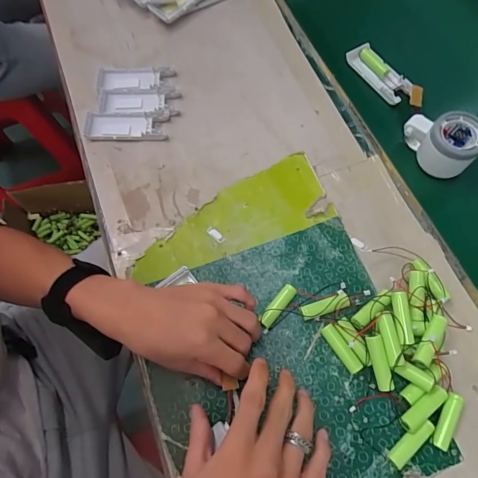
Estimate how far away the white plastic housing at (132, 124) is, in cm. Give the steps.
Edges: (85, 119), (169, 120)
Real size ~ 10.7 cm
Apparent size = sqrt((169 - 85)**2 + (120 - 119)**2) = 84 px
Focal length ~ 360 px
Depth = focal length * real size / apparent size = 360 * 10.7 / 84 = 45.9 cm
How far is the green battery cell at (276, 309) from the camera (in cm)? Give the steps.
Edges: (293, 286), (262, 325)
Real size ~ 5.0 cm
Apparent size = sqrt((293 - 262)**2 + (325 - 286)**2) = 50 px
Depth = focal length * real size / apparent size = 360 * 5.0 / 50 = 36.0 cm
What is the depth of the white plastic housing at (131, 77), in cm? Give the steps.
Edges: (97, 77), (175, 75)
Real size ~ 10.6 cm
Apparent size = sqrt((175 - 97)**2 + (77 - 75)**2) = 78 px
Depth = focal length * real size / apparent size = 360 * 10.6 / 78 = 48.9 cm
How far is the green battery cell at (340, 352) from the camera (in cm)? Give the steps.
Edges: (324, 326), (358, 372)
Real size ~ 5.5 cm
Apparent size = sqrt((358 - 324)**2 + (372 - 326)**2) = 57 px
Depth = focal length * real size / apparent size = 360 * 5.5 / 57 = 34.7 cm
